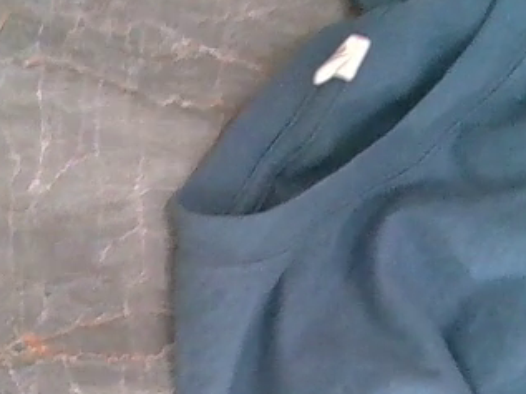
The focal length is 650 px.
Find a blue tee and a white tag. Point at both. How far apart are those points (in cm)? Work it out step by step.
Blue tee: at (473, 346), depth ≈ 25.1 cm
White tag: at (344, 59), depth ≈ 22.8 cm
Gap across the image ≈ 11.6 cm
Depth gap = 25.1 - 22.8 = 2.3 cm
Total distance = √(gap across the image² + depth gap²) = √(11.6² + 2.3²) = 11.8 cm
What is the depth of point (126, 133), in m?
0.235
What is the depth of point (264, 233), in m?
0.240
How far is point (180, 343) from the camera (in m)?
0.240
